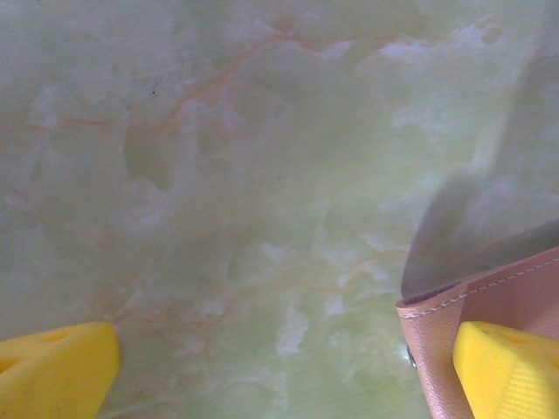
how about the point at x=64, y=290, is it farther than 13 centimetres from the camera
Nope.

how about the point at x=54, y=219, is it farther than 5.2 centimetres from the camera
Yep.

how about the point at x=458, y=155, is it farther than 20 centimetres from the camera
Nope.

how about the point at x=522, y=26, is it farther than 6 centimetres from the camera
Yep.

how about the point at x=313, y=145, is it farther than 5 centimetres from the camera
Yep.

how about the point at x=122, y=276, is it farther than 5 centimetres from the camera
Yep.

